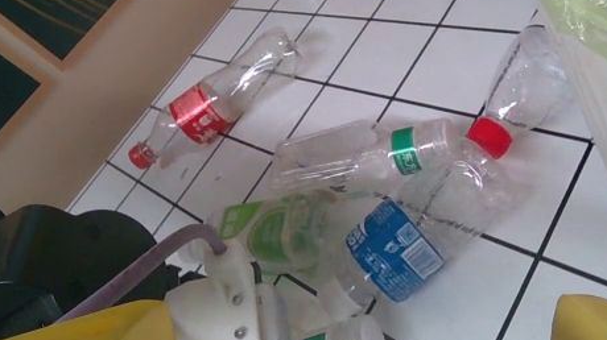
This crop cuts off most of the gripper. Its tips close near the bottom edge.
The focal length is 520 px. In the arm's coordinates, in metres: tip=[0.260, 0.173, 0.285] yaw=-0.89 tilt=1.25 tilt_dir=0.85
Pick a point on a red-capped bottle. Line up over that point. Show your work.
Red-capped bottle: pixel (523, 95)
Spot straight below the gripper: below the picture
Gap right in the picture ≈ 0.028 m
Gap up in the picture ≈ 0.289 m
Picture right, in the arm's axes = (cos(yaw), sin(yaw)) = (cos(-0.89), sin(-0.89)) = (0.629, -0.777)
Picture up, in the arm's axes = (-sin(yaw), cos(yaw)) = (0.777, 0.629)
Move = gap right × picture right + gap up × picture up = 0.028 × (0.629, -0.777) + 0.289 × (0.777, 0.629) = (0.242, 0.160) m
New position = tip + move = (0.260, 0.173) + (0.242, 0.160) = (0.502, 0.333) m
Length of the move = √(0.242² + 0.160²) = 0.290 m
Lined up already (within 0.02 m)? 0.290 ≥ 0.02, so no
